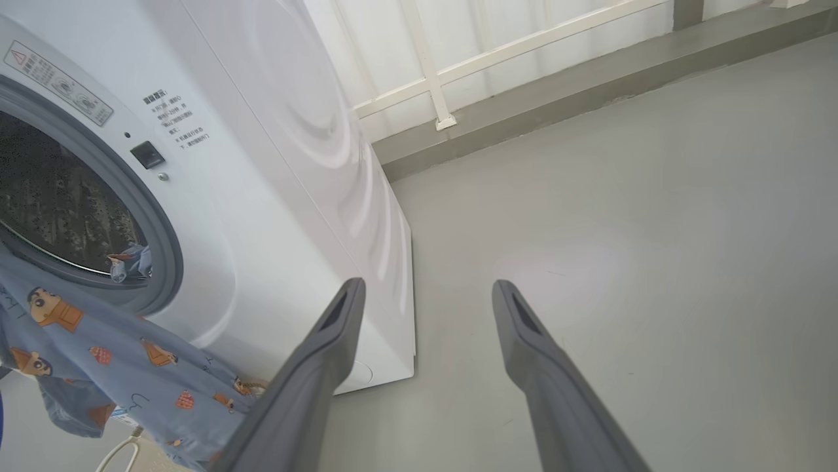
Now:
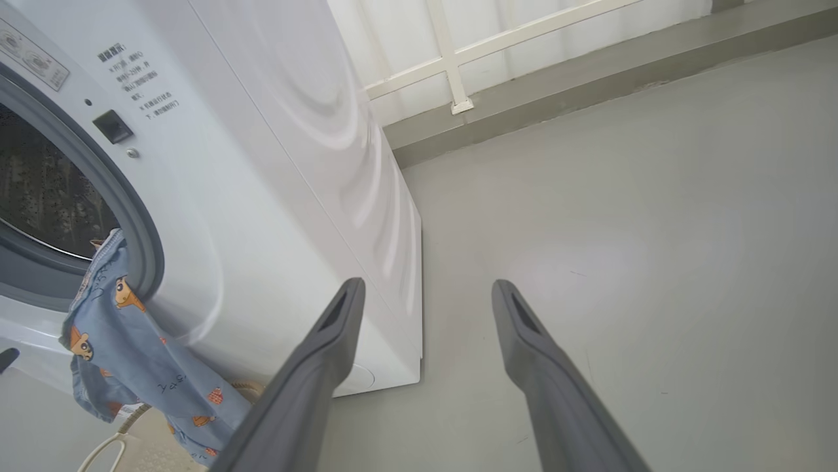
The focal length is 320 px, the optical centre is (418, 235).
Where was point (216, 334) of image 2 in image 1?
[228, 335]
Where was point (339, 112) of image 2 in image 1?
[334, 134]
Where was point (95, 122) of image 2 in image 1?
[132, 151]
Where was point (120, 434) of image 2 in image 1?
[134, 437]
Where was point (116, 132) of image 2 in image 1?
[149, 158]
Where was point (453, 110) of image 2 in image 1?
[437, 126]
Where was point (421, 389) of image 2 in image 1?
[416, 384]
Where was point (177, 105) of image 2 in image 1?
[207, 138]
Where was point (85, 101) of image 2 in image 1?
[125, 134]
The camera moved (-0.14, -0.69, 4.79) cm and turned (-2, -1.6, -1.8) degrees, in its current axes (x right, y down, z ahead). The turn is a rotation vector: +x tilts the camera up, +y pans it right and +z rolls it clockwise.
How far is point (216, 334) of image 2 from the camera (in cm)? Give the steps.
In image 1: (228, 335)
Lens distortion: small
Corrected for the turn = (228, 335) rotated by (2, 1.6, 1.8) degrees = (239, 316)
Shift in x = 239 - 216 = 23 px
Pixels from centre = 239 - 418 = -179 px
Depth = (focal length × move right - pixels from centre × move ahead) / shift = (320 × (-0.14) - (-179) × 4.79) / 23 = (-44.8 - (-857.41)) / 23 = 812.61 / 23 = 35.3 cm
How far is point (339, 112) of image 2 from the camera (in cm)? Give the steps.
In image 1: (334, 134)
Lens distortion: small
Corrected for the turn = (334, 134) rotated by (2, 1.6, 1.8) degrees = (346, 120)
Shift in y = 120 - 112 = 8 px, too small to triangulate
Depth ≈ 39.5 cm
